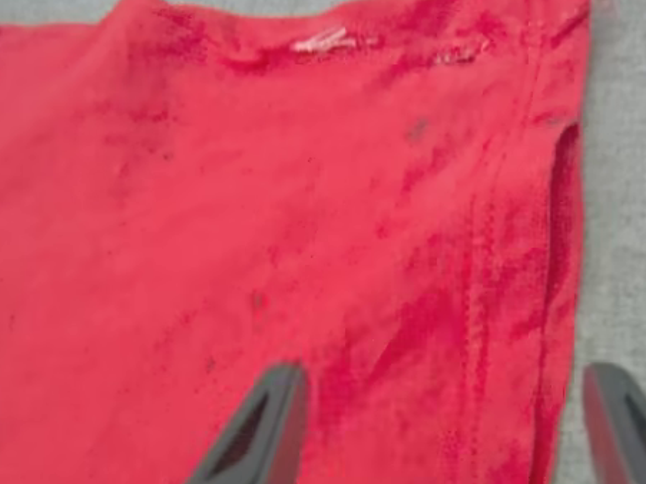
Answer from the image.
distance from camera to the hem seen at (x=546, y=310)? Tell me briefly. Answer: The hem seen at (x=546, y=310) appears at a camera distance of 14.7 centimeters.
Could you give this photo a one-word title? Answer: Fabric
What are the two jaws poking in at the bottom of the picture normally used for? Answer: gripping and picking things up
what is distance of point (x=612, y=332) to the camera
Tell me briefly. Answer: The range from the camera to point (x=612, y=332) is 14.3 centimeters.
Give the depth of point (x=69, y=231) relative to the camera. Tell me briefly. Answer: The camera sees point (x=69, y=231) at a depth of 20.2 centimeters.
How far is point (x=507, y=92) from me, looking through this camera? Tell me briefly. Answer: The distance from the camera to point (x=507, y=92) is 18.7 centimeters.
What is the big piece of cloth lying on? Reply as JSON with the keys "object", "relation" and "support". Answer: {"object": "red cloth", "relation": "on", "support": "grey surface"}
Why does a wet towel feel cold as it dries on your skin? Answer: Evaporating water carries heat away from your skin.
